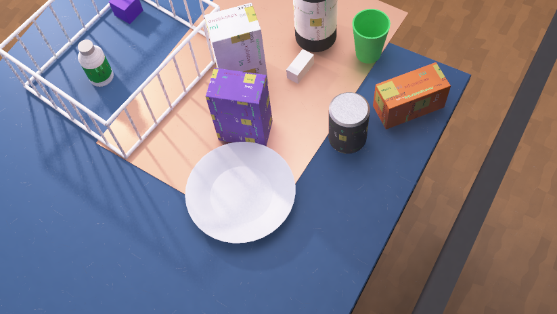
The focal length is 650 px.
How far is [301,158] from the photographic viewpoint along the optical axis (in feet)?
4.12

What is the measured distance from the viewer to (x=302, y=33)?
1326mm

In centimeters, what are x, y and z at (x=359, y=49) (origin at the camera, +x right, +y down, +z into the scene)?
(16.2, -21.6, 131.0)

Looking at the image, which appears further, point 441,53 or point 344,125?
point 441,53

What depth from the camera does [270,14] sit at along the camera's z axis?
1421 millimetres

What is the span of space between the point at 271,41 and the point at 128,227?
49.2cm

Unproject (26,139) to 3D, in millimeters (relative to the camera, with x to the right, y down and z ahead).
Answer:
(-510, -36, 1317)

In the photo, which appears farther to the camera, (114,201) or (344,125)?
(114,201)

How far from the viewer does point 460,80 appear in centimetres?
131.7

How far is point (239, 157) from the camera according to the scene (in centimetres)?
125.2

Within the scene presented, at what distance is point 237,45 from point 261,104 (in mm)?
131

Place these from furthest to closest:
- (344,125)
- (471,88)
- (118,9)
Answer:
(471,88)
(118,9)
(344,125)

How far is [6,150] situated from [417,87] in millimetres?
821

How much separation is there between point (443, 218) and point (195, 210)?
45.20 inches

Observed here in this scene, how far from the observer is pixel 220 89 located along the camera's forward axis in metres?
1.15

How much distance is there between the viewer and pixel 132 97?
1181 millimetres

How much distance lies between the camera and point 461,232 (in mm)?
645
